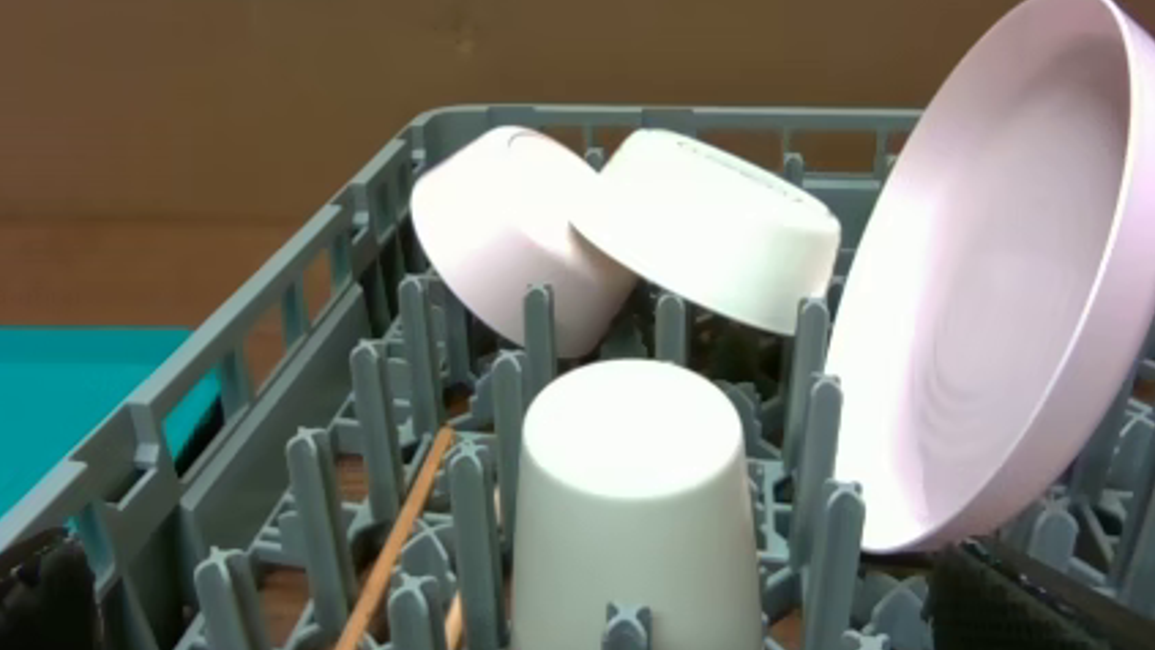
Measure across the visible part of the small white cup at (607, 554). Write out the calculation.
True size ≈ 6.0 cm
Opposite edges: (514, 554), (754, 554)
Apparent size = 754 - 514 = 240 px
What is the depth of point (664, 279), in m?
0.332
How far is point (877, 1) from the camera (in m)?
0.533
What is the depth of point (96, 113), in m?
0.658
